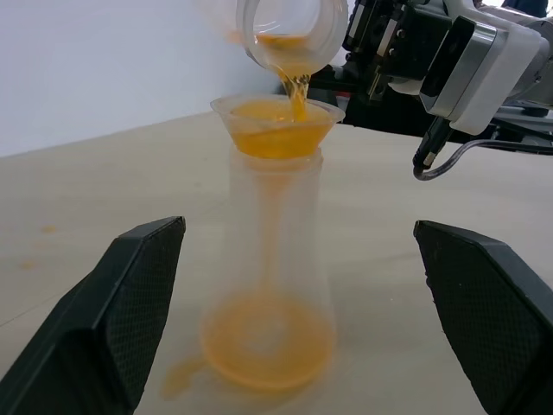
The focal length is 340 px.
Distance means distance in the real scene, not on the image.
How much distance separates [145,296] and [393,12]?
6.79 inches

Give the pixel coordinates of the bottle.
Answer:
(269, 284)

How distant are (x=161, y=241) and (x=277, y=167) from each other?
6.5cm

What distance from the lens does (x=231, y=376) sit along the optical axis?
194mm

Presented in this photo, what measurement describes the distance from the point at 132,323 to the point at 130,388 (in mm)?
13

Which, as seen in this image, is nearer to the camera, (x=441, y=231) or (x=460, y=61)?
(x=441, y=231)

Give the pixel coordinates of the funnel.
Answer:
(276,128)

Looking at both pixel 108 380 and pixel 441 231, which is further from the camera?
pixel 441 231

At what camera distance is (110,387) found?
2.42 inches

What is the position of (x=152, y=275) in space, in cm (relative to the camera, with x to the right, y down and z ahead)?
(-2.7, 1.5, 7.5)

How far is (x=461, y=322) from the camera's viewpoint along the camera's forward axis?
7.4cm

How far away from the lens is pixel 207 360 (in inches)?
7.81

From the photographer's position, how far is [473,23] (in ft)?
0.48

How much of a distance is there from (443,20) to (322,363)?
0.19 metres

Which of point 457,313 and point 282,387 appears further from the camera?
point 282,387

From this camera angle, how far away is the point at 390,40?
0.539ft

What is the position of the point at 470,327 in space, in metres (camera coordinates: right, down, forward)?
(0.041, 0.025, 0.071)

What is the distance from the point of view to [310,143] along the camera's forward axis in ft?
0.43

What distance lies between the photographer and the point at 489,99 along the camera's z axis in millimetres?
156
